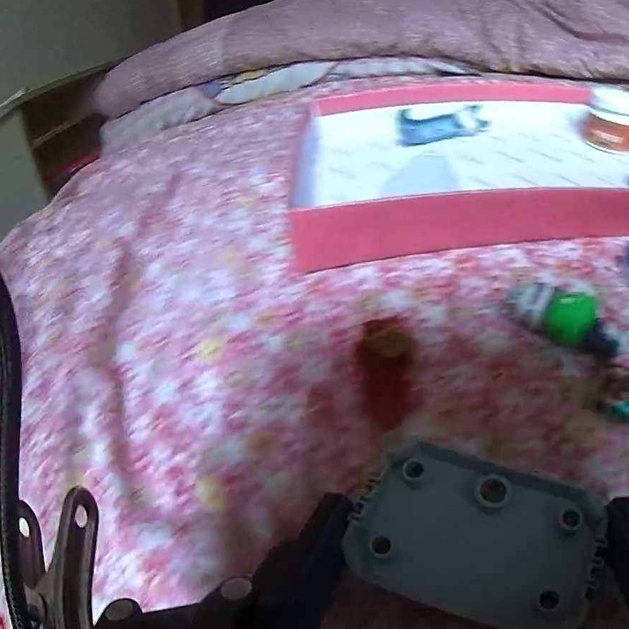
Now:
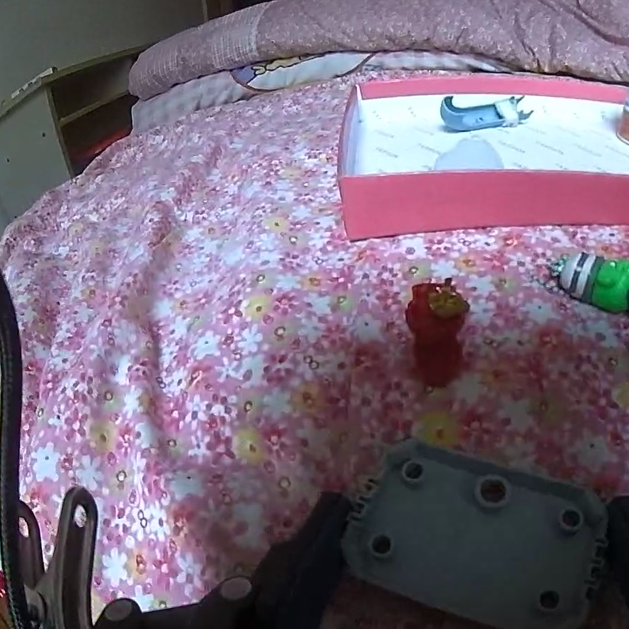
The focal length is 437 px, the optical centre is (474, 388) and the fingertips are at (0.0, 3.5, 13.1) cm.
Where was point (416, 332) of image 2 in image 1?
[364, 374]
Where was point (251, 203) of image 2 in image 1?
[207, 235]
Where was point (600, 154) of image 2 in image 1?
[563, 159]
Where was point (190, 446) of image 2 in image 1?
[157, 495]
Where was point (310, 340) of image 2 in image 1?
[263, 384]
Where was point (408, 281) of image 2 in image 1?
[359, 316]
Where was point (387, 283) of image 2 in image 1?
[338, 319]
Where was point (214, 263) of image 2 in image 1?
[174, 301]
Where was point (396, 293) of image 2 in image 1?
[347, 329]
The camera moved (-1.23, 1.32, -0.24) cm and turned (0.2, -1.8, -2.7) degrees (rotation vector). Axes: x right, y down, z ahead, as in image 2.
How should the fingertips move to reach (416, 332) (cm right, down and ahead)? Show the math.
In image 1: (364, 374)
Lens distortion: small
With the camera's turn undone = (364, 374) rotated by (-0.2, 1.8, 2.7) degrees = (379, 371)
Parallax in y = 371 − 332 = 39 px
Pixels from centre = 371 − 388 = -17 px
Depth = (focal length × move down − pixels from centre × move ahead) / parallax = (437 × 1.32 − (-17) × (-0.24)) / 39 = (576.84 − 4.08) / 39 = 572.76 / 39 = 14.7 cm
Right of the camera = (x − centre x) × depth / focal length = (416 − 474) × 14.7 / 437 = -2.0 cm
Down from the camera = (y − centre y) × depth / focal length = (332 − 388) × 14.7 / 437 = -1.9 cm
Offset = (right, down, depth) − fingertips = (-2.0, -1.9, 14.7) − (0.0, 3.5, 13.1) = (-2.0, -5.4, 1.6) cm
Is that point where the fingertips would close? no
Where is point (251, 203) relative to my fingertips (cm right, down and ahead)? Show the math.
In image 1: (207, 235)
Lens distortion: significant, but it mostly cancels in the depth
With the camera's turn undone = (207, 235) rotated by (-0.2, 1.8, 2.7) degrees = (233, 228)
Parallax in y = 228 − 203 = 25 px
Pixels from centre = 228 − 388 = -160 px
Depth = (focal length × move down − pixels from centre × move ahead) / parallax = (437 × 1.32 − (-160) × (-0.24)) / 25 = (576.84 − 38.4) / 25 = 538.44 / 25 = 21.5 cm
Right of the camera ≈ -13.0 cm
Down from the camera ≈ -10.8 cm
Offset = (right, down, depth) − fingertips = (-13.0, -10.8, 21.5) − (0.0, 3.5, 13.1) = (-13.0, -14.3, 8.4) cm
Is that point where the fingertips would close? no
